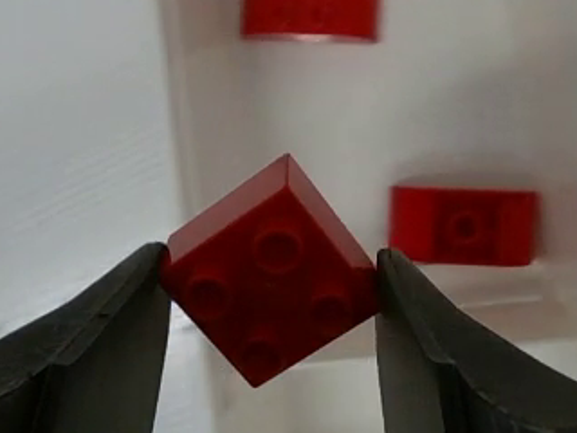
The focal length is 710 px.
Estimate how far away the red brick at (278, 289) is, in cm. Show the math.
Physical size ≈ 3.4 cm
Opposite edges: (215, 206), (321, 345)
Apparent size = √((321 − 215)² + (345 − 206)²) = 175 px
Distance from the camera = focal length × physical size ÷ apparent size = 710 × 3.4 ÷ 175 = 13.8 cm
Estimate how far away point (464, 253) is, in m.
0.297
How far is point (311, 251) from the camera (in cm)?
13.1
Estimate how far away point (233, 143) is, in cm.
31.0
